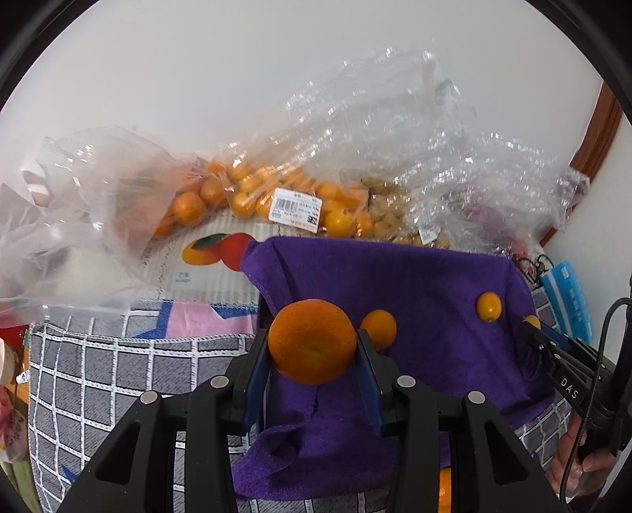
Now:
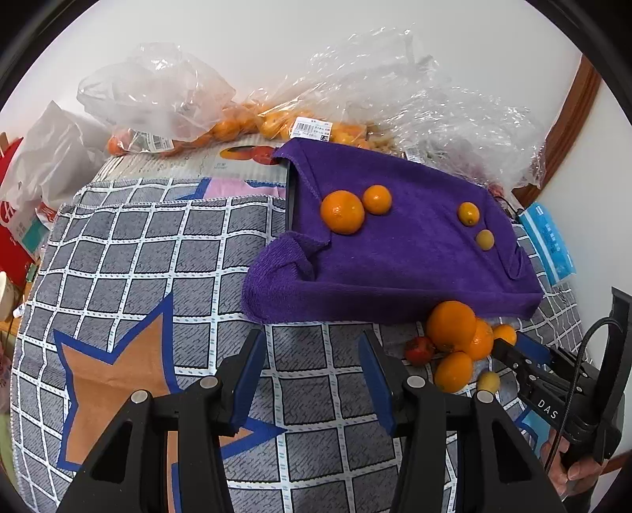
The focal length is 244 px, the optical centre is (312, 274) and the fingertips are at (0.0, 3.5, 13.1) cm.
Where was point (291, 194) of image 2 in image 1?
[263, 342]
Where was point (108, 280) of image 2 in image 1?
[94, 428]
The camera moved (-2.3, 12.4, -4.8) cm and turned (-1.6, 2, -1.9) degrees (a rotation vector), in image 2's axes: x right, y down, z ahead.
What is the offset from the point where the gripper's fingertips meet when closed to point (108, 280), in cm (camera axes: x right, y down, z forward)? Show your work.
Match in image 1: (94, 428)
Lens distortion: too large to triangulate
Depth: about 15.8 cm
Right of the camera: about -17.8 cm
Down from the camera: about 0.5 cm
From the fingertips = (right, down, depth) - fingertips = (-17.8, 0.5, 15.8) - (0.0, 3.5, 13.1) = (-17.8, -3.0, 2.7) cm
Between the fingers? no
